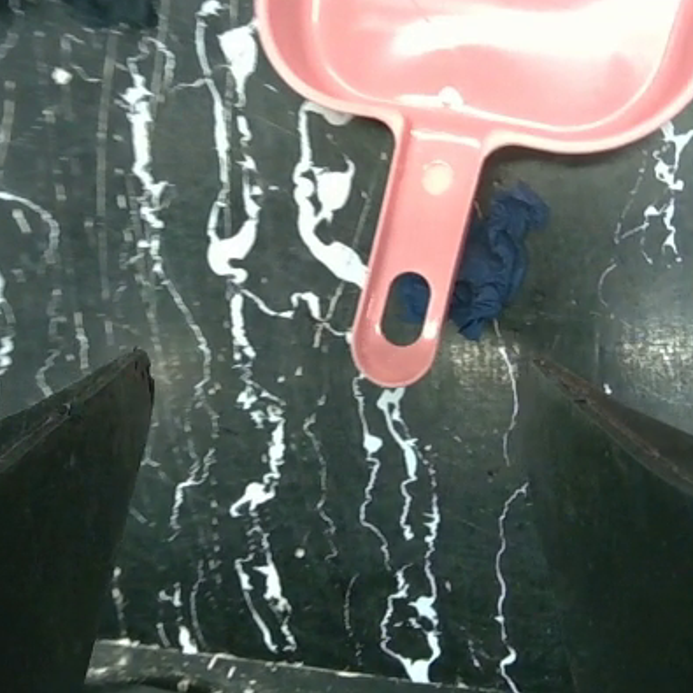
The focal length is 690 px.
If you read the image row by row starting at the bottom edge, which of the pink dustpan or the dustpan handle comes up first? the dustpan handle
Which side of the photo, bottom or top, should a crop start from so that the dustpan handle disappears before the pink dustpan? bottom
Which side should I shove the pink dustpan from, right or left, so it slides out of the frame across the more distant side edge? right
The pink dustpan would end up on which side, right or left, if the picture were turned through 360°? right
